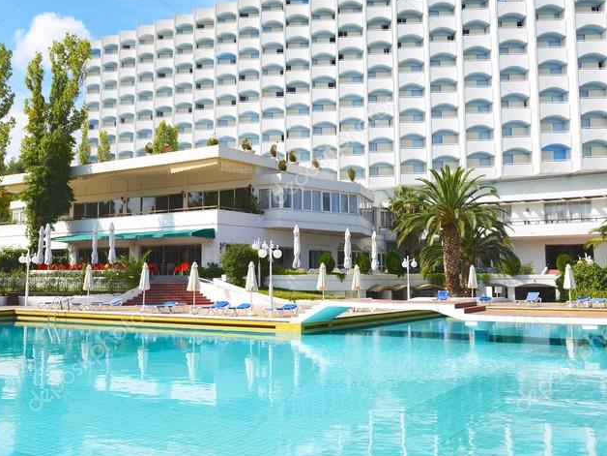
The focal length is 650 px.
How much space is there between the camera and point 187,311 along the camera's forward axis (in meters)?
28.8

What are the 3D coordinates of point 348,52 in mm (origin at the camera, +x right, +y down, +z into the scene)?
(4465, -17475, 64798)

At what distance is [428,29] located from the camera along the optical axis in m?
61.2

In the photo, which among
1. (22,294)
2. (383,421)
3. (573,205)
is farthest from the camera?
(573,205)

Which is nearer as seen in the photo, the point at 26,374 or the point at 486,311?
the point at 26,374

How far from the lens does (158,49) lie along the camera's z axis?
7715 centimetres

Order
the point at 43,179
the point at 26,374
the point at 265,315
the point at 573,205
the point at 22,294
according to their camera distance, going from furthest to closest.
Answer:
the point at 573,205, the point at 43,179, the point at 22,294, the point at 265,315, the point at 26,374

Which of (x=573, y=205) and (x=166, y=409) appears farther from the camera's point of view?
(x=573, y=205)

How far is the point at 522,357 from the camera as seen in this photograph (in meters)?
17.3

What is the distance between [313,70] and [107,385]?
185ft

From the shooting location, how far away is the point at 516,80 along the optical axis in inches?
2290

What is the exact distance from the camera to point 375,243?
3624cm

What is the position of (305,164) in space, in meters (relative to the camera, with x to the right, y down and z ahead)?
(0.21, -6.27, 63.91)

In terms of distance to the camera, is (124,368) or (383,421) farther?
(124,368)

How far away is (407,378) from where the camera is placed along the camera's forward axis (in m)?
14.2

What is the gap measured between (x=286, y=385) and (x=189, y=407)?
263 centimetres

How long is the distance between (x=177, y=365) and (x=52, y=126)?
3073 cm

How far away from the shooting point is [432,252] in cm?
3986

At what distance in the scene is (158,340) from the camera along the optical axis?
2180 cm

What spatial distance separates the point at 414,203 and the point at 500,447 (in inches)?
1274

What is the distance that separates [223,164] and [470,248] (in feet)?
50.2

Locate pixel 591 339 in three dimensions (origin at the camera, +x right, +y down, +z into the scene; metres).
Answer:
(9.10, 3.51, 21.17)

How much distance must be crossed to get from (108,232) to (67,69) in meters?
11.9
